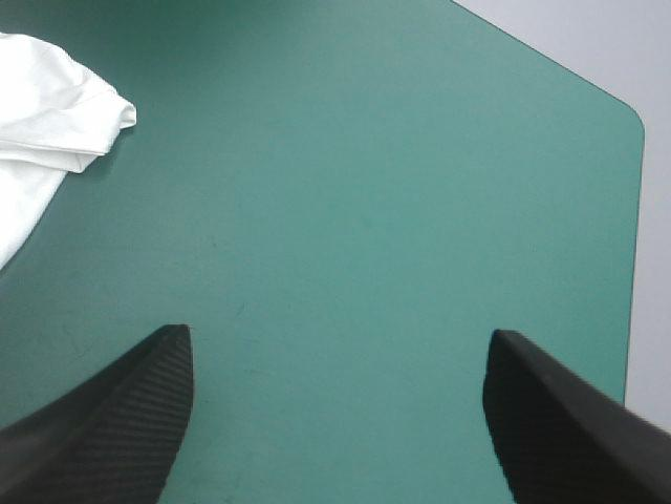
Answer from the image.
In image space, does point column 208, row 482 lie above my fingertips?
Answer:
No.
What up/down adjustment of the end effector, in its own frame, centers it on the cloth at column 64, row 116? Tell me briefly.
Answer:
Estimate: 0.7in up.
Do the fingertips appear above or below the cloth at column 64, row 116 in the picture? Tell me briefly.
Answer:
The fingertips appear below the cloth at column 64, row 116 in the picture.
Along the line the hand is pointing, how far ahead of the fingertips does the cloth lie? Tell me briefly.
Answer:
About 10.2in.
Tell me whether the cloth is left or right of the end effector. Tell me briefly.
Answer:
Confirmed: left.
